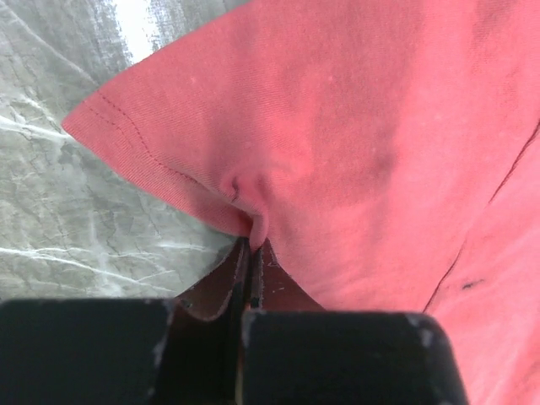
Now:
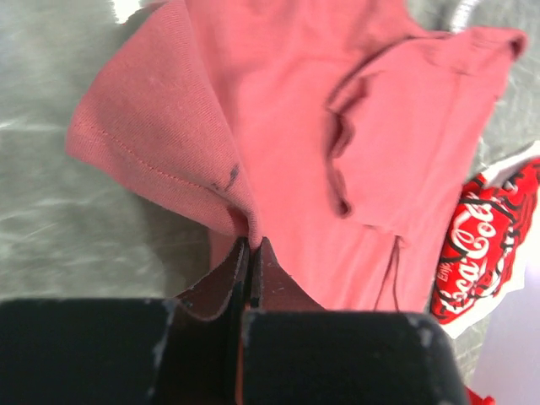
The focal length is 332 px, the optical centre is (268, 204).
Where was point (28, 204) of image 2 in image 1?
[146, 243]
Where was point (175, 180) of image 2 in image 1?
moved
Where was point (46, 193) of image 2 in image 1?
[169, 233]
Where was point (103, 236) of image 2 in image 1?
hidden
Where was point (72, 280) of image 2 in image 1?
hidden
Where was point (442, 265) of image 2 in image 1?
out of view
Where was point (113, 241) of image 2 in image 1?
hidden
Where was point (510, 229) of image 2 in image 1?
out of view
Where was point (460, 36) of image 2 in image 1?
out of view
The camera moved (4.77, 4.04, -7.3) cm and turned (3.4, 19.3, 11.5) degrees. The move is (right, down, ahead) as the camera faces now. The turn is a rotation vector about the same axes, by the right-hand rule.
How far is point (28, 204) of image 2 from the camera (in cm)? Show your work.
Same point in image 1: (146, 243)
Lens distortion: small
With the camera's turn undone = (146, 243) rotated by (-3.4, -19.3, -11.5) degrees = (9, 316)
Shift in y = 316 - 204 = 112 px
Pixels from centre = 316 - 204 = 112 px
Depth = (focal length * move down - pixels from centre * move ahead) / shift = (332 * 4.04 - 112 * (-7.3)) / 112 = (1341.28 - (-817.6)) / 112 = 2158.88 / 112 = 19.3 cm
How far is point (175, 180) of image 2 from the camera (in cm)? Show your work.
Same point in image 1: it moved, so can't triangulate
Depth by eye: about 15.4 cm
